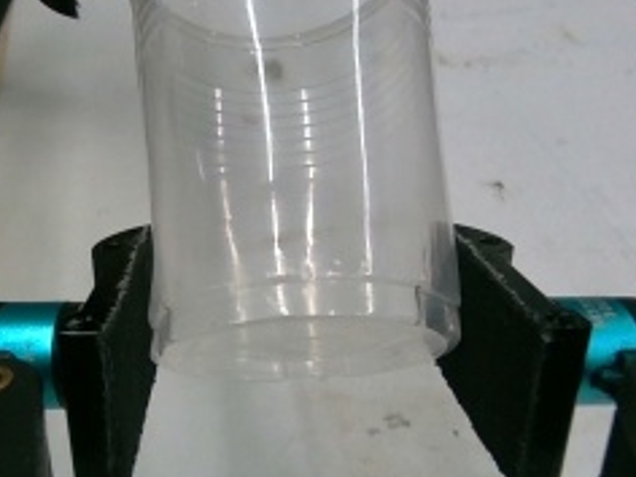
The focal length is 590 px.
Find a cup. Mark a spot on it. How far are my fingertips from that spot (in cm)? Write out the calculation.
Where the fingertips would meet: pixel (280, 278), depth ≈ 11.2 cm
Cup: pixel (303, 289), depth ≈ 7.8 cm
Ahead = object depth - fingertip depth = 7.8 - 11.2 = -3.4 cm
Right of the fingertips ≈ 0.0 cm
Down from the fingertips ≈ -0.1 cm
Total distance = √(ahead² + right² + down²) = √((-3.4)² + 0.0² + (-0.1)²) = 3.4 cm
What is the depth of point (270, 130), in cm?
8.1
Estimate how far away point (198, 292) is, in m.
0.083
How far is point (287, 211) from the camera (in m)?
0.080
